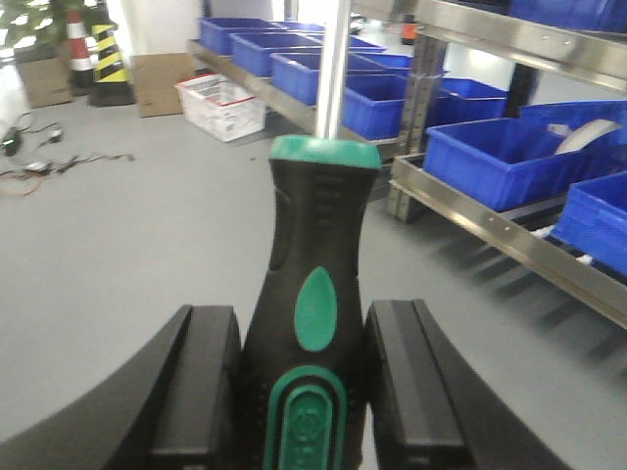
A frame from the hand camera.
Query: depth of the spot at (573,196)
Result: About 53.2 inches.
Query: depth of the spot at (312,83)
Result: About 83.7 inches.
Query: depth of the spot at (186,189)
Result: About 90.0 inches.
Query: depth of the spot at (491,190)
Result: About 58.5 inches.
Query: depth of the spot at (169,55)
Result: About 117.5 inches.
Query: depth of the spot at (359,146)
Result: About 4.5 inches.
